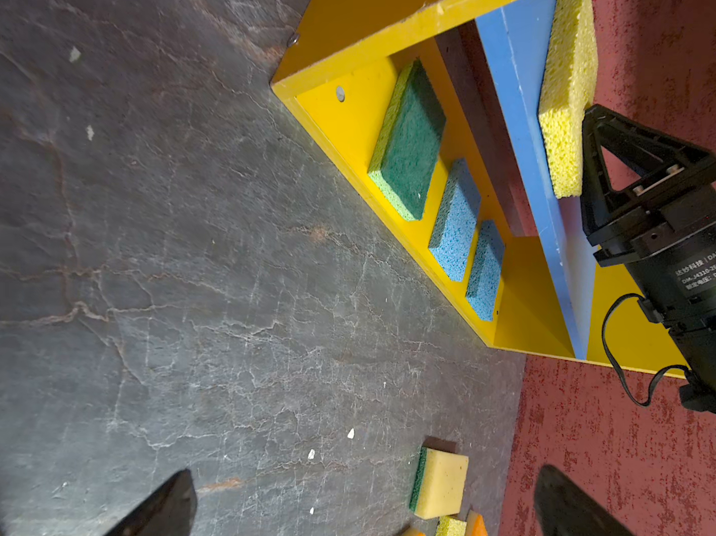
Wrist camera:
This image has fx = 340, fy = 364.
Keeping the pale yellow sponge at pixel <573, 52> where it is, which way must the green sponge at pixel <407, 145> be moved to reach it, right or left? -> Right.
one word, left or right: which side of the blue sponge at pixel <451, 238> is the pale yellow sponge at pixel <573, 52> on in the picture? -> Right.
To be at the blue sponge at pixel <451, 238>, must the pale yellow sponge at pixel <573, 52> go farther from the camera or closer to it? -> Farther.
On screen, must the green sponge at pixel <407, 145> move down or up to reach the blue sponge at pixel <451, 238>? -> Down.
